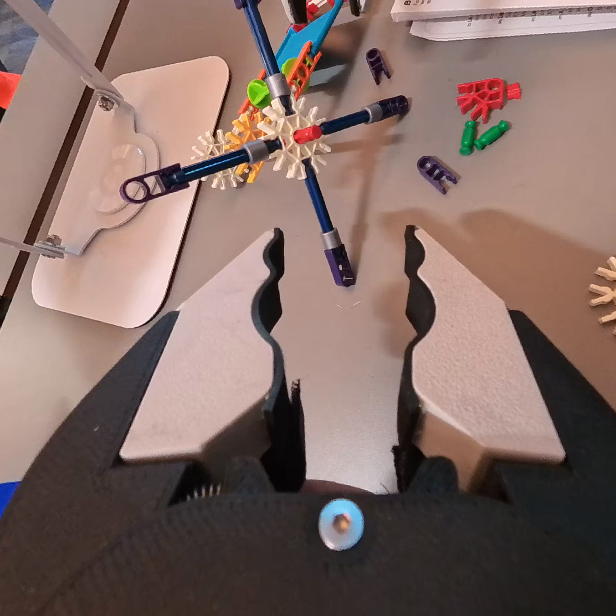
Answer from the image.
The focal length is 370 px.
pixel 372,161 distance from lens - 8.2in
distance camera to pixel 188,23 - 12.7in
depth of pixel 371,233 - 7.9in
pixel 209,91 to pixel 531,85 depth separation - 4.7in
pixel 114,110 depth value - 13.3in
